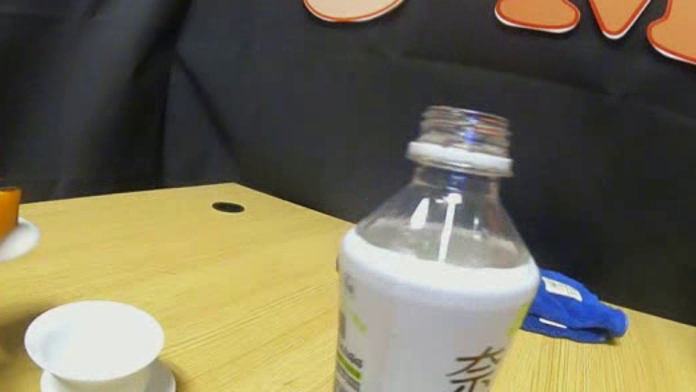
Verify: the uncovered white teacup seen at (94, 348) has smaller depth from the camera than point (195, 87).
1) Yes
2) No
1
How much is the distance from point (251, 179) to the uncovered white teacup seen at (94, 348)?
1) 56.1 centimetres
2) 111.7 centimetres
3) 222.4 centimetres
1
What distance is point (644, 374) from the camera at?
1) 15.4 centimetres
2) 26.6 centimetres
2
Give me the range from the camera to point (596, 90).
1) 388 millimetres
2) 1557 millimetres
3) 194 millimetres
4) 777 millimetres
1
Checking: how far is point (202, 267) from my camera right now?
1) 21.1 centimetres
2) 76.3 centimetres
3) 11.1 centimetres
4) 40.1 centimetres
4
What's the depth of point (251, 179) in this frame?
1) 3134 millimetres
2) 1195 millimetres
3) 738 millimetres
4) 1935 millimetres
3
